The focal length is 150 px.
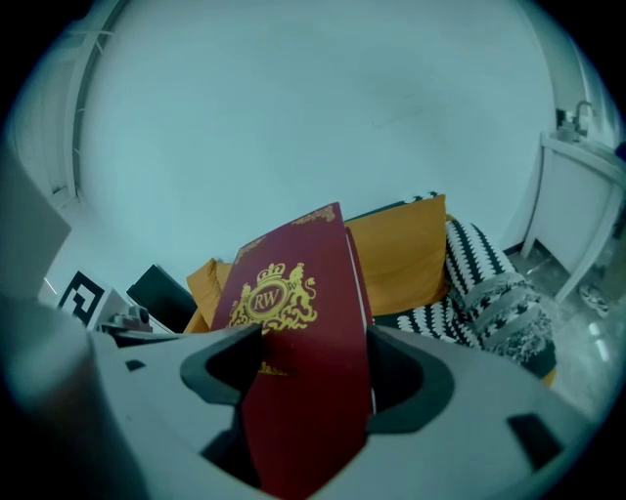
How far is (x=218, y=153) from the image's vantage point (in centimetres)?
46.7

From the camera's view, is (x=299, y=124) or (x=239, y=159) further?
(x=239, y=159)

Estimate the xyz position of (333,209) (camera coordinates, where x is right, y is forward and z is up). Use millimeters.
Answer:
(18, 132, 40)

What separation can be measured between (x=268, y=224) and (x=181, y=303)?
1.436m

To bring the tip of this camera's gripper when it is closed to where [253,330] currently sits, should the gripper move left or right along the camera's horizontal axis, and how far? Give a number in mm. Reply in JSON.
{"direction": "left", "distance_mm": 28}

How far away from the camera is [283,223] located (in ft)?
2.107

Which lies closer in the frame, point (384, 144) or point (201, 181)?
point (384, 144)

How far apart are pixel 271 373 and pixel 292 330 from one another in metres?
0.031

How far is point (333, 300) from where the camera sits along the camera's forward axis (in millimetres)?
87

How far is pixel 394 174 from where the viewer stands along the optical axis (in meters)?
0.454

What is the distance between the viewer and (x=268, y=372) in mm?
76

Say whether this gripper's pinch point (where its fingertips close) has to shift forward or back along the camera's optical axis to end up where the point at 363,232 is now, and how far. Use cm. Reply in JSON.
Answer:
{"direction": "forward", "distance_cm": 33.2}

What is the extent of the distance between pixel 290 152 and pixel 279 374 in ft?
1.900

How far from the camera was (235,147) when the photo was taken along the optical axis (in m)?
0.452

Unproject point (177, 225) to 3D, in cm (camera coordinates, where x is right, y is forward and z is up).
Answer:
(-84.9, 72.1, 17.8)

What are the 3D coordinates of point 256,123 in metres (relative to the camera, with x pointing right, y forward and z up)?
(-0.198, 0.397, 0.454)

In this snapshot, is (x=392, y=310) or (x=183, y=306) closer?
(x=392, y=310)

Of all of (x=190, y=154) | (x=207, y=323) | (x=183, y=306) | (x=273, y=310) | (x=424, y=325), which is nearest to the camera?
(x=273, y=310)

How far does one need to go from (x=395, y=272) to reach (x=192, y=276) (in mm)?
1187

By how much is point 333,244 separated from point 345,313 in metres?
0.051

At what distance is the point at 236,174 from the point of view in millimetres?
519

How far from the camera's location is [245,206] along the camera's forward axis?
1.992 feet

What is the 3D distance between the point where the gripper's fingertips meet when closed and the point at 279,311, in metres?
0.023

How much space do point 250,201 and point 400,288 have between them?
670 millimetres

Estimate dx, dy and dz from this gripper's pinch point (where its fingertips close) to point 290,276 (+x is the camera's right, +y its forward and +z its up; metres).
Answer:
(-0.011, 0.002, 0.036)

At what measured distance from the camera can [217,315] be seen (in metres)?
0.122

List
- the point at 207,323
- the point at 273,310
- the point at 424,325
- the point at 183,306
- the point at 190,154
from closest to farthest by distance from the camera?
the point at 273,310
the point at 424,325
the point at 190,154
the point at 207,323
the point at 183,306
